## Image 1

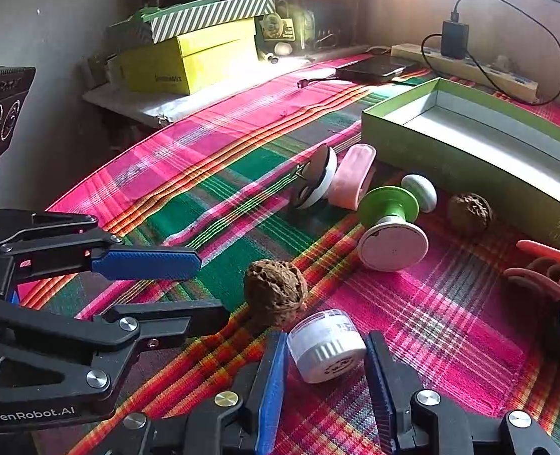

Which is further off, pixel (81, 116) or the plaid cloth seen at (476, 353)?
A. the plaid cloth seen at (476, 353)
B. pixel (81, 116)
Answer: B
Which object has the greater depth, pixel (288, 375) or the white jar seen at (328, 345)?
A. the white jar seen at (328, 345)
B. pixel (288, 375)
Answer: B
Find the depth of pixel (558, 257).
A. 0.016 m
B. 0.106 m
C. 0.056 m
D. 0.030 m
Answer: B
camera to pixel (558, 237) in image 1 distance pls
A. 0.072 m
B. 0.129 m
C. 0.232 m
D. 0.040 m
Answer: B
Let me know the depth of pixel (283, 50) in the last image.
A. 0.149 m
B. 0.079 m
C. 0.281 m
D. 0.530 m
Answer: D
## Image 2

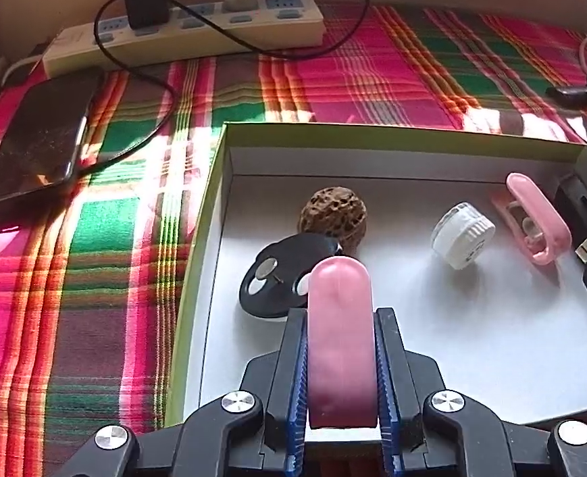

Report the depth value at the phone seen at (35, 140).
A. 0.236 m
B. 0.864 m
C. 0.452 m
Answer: A
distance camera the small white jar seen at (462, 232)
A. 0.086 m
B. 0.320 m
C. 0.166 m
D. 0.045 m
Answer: C
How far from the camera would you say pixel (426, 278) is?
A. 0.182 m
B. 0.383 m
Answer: A
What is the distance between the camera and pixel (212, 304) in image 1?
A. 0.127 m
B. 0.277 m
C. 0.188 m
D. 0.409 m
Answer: A
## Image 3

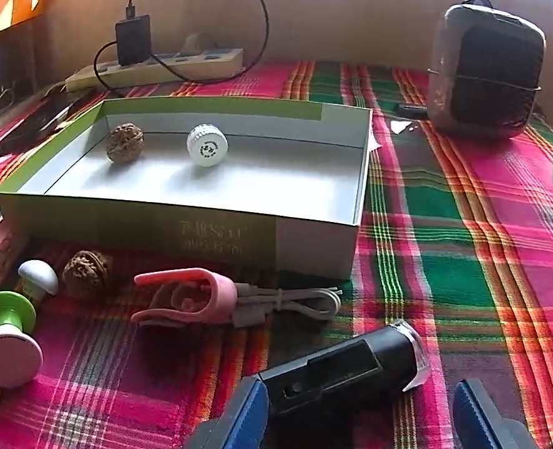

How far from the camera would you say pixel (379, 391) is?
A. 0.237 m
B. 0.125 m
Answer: B
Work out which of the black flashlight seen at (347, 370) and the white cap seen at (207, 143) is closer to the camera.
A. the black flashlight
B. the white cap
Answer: A
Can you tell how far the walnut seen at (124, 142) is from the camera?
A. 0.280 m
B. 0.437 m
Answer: A
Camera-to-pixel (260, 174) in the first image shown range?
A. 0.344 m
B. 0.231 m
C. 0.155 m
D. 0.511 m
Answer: B
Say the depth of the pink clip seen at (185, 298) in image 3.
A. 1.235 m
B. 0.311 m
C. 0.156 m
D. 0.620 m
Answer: C
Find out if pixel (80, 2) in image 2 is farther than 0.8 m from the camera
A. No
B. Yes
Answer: A
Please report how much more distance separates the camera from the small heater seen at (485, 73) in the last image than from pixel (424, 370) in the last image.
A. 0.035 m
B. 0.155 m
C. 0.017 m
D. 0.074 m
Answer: B
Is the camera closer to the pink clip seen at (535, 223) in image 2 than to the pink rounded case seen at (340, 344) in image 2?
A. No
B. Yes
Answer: A
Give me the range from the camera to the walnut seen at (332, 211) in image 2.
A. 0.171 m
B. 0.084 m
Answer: A
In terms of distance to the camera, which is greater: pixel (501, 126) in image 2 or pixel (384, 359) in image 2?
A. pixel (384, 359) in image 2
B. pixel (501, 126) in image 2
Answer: B
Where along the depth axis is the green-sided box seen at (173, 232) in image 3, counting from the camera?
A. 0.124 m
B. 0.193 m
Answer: B
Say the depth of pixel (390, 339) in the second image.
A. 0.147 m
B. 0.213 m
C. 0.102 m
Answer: C
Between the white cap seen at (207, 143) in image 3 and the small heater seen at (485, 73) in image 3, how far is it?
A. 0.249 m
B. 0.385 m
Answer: A
